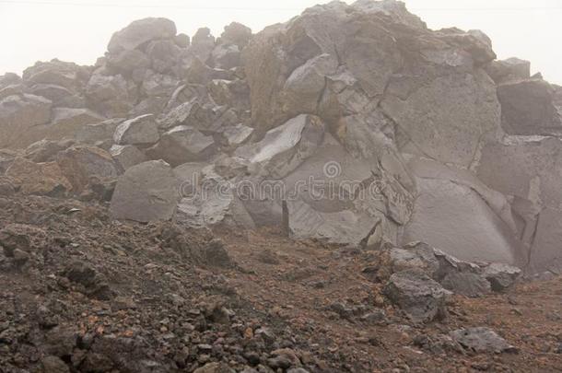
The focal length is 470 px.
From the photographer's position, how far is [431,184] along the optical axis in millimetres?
17281

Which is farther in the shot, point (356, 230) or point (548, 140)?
point (548, 140)

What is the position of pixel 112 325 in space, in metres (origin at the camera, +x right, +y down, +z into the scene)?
(-2.24, 1.85, 6.28)

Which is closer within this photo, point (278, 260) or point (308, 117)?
point (278, 260)

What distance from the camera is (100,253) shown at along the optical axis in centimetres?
894

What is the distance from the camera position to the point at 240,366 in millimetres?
6055

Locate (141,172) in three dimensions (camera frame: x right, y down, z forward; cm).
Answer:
(-404, -40, 1366)

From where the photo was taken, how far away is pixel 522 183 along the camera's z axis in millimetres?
18016

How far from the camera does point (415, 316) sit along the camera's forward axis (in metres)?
9.39

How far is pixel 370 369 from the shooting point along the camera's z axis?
6863 millimetres

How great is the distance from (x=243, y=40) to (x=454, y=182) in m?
15.1

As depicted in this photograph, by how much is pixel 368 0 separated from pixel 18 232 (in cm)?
1978

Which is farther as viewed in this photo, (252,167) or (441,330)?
(252,167)

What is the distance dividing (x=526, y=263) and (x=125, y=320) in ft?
48.5

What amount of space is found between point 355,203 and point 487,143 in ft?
21.5

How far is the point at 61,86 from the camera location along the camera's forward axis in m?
23.1

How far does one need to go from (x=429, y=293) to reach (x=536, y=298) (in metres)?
4.83

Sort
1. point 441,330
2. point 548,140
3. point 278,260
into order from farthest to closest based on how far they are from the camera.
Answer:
point 548,140 > point 278,260 > point 441,330

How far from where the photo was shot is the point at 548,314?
11.0 meters

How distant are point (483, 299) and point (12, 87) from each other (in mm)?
21595

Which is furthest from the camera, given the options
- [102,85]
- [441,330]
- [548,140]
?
[102,85]

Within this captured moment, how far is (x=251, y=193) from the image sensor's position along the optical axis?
1589 cm

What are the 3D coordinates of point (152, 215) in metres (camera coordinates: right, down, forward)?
(-3.57, 0.79, 13.13)
